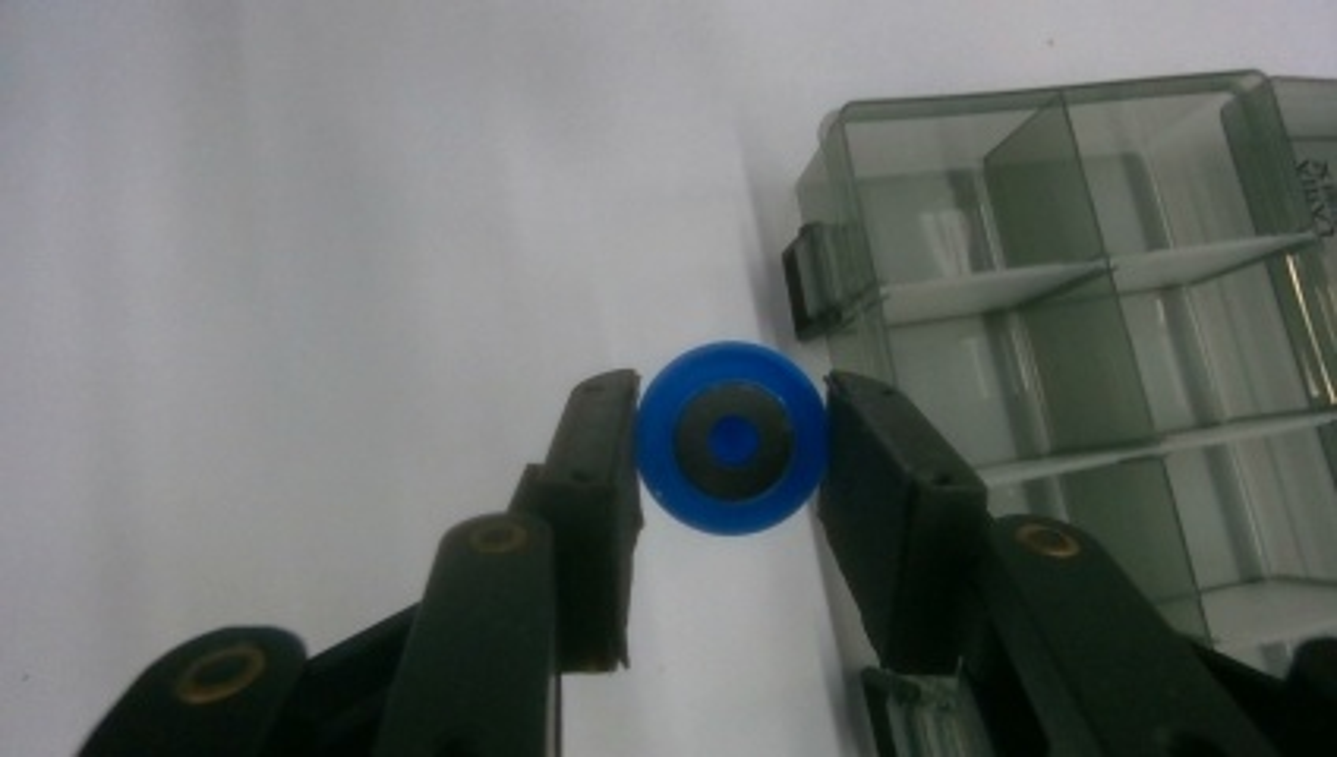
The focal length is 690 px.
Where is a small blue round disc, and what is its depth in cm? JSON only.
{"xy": [726, 367], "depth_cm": 8.5}
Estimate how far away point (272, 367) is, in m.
0.181
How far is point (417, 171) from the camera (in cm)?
19.5
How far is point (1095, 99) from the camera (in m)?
0.187
